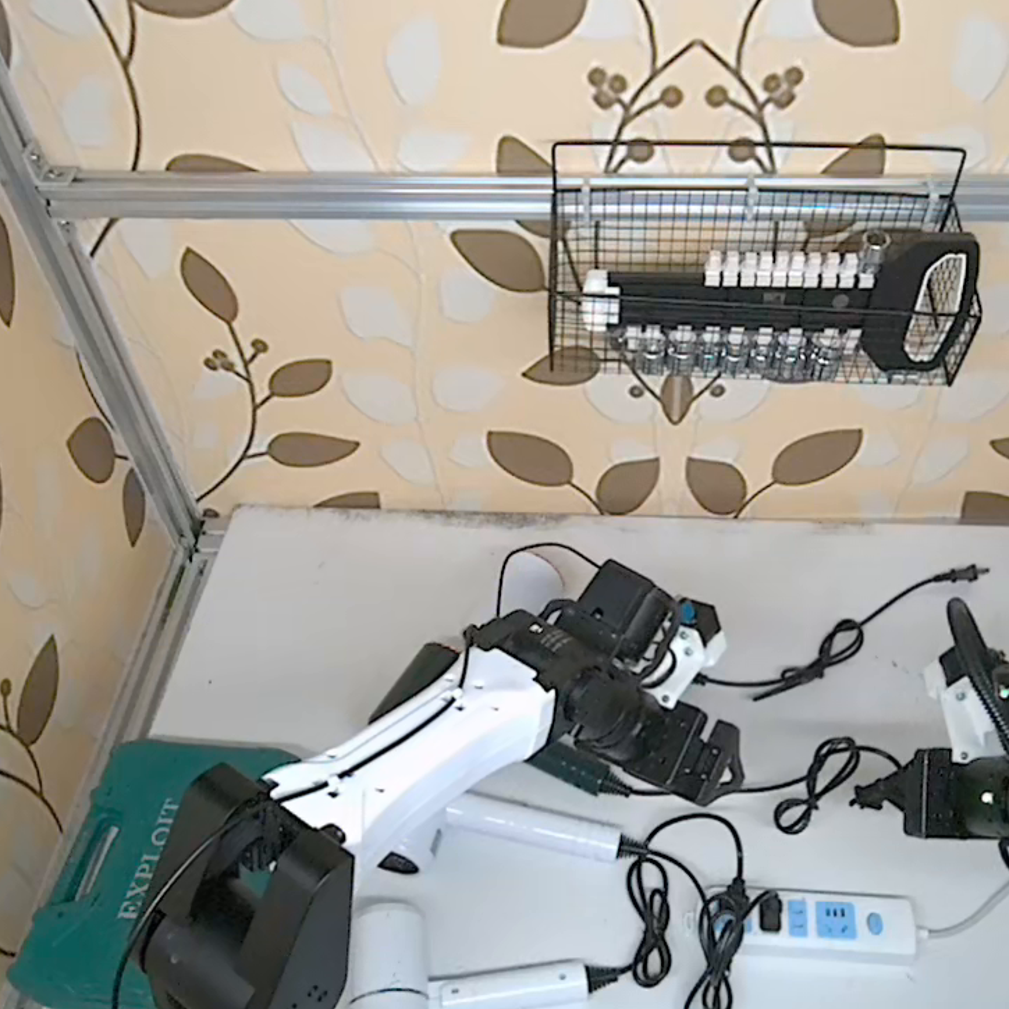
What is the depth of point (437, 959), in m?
0.895
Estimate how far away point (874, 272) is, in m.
0.834
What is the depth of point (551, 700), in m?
0.623
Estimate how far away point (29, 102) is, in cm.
89.7
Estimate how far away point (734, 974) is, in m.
0.864
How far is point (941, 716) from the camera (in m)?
0.773
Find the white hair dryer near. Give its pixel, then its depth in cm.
(393, 1004), 82.2 cm
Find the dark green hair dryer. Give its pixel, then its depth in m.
(578, 767), 0.978 m
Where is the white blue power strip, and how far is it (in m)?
(842, 924), 0.887 m
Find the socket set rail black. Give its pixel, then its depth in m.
(906, 297), 0.851 m
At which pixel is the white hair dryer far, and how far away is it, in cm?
(844, 640), 111.0 cm
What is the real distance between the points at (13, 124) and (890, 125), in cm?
76.4
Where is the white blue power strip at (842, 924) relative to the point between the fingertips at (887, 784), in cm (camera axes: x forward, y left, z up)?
3.2, 3.0, -12.7
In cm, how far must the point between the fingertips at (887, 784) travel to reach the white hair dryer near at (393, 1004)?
44.1
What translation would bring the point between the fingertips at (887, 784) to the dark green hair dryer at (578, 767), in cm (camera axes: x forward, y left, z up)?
12.3, 26.2, -0.3
